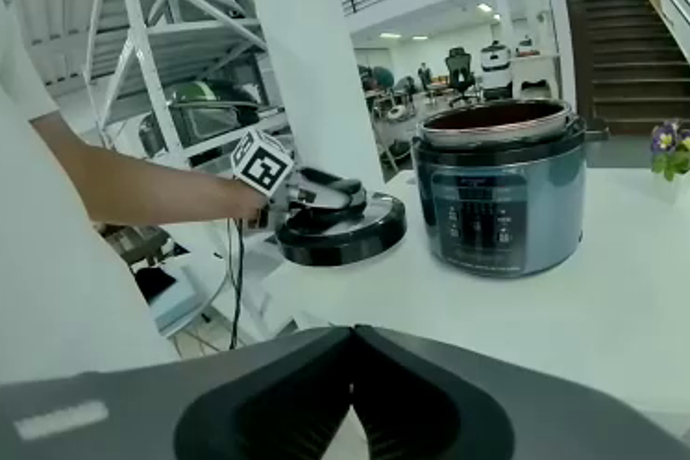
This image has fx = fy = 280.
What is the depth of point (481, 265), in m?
0.340
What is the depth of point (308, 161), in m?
1.116
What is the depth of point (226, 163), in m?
1.131
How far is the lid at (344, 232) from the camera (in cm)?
45.3
